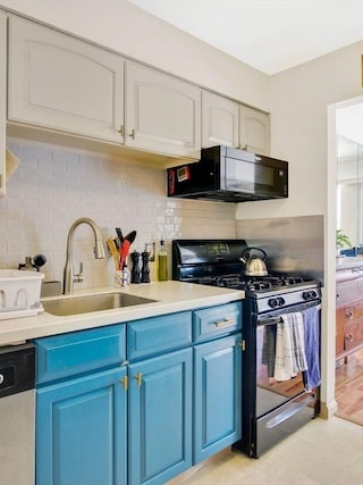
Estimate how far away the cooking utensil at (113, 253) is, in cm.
211.1
